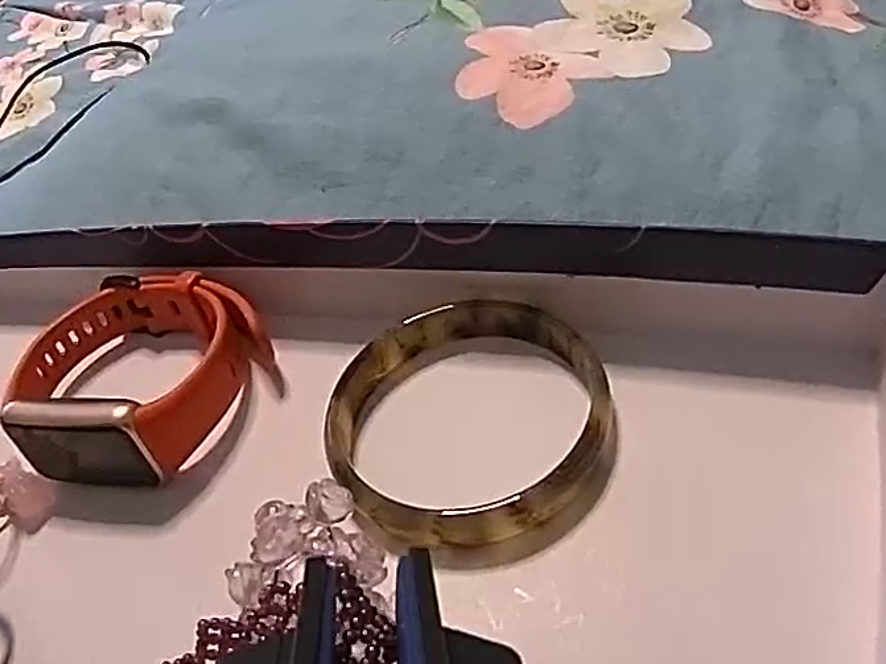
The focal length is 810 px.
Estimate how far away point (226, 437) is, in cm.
19.7
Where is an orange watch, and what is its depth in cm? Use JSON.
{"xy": [115, 444], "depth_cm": 18.1}
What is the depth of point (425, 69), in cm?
39.7
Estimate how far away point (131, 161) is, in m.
0.443
